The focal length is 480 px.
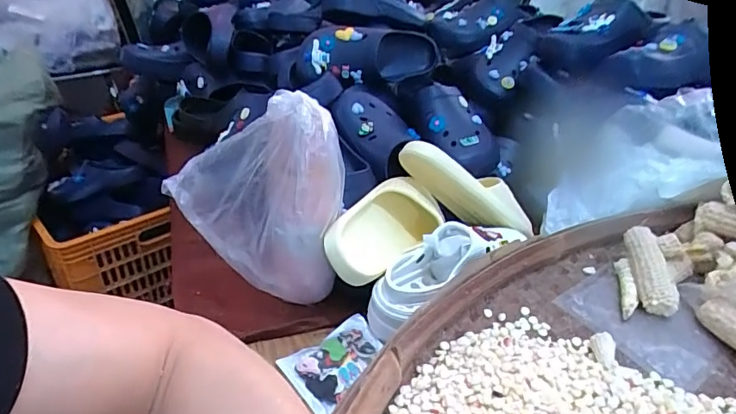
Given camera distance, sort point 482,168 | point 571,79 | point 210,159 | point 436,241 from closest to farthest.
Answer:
point 210,159, point 436,241, point 482,168, point 571,79

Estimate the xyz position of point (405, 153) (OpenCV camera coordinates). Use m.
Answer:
(0.051, -0.072, 0.654)

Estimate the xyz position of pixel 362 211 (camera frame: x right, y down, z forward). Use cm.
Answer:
(-0.7, 0.6, 60.0)

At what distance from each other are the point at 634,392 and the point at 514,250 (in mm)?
187

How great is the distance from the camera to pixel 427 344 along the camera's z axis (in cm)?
49.8

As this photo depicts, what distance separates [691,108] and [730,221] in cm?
17.0

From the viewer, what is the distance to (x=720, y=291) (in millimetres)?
531

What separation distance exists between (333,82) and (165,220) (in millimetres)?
560

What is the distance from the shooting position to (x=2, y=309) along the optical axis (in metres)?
0.184

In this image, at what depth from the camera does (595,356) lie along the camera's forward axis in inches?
19.95

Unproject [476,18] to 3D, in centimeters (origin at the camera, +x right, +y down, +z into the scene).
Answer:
(25.7, -44.8, 114.7)

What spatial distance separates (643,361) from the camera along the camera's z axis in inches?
20.09

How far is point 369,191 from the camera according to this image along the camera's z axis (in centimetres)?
64.9

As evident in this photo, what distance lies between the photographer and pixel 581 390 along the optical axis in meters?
0.462

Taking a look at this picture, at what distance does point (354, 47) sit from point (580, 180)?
467 millimetres

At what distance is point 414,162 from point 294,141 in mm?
211

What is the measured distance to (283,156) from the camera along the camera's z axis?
523 millimetres

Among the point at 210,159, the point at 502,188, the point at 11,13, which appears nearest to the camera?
the point at 210,159

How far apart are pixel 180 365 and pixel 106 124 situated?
1439 mm

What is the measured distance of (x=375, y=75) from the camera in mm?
932

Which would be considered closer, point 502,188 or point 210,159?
point 210,159

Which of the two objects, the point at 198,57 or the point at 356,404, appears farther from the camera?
the point at 198,57

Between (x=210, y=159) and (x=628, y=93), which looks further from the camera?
(x=628, y=93)
